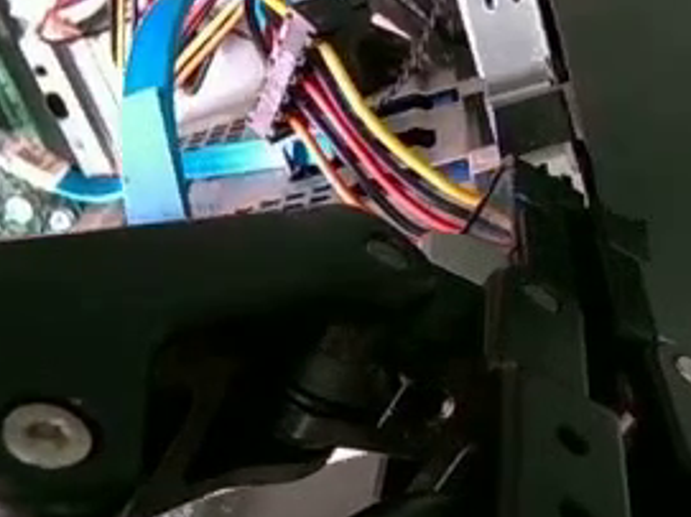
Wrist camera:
Q: What's the distance to the spot at (666, 90) from the camera position? Round it.
A: 16 cm.
Q: Kindly provide the distance between the spot at (240, 52) and the spot at (228, 108). Round it.
A: 2 cm.
Q: Compute the depth of the spot at (149, 82) in camera coordinates. Round it.
A: 15 cm.
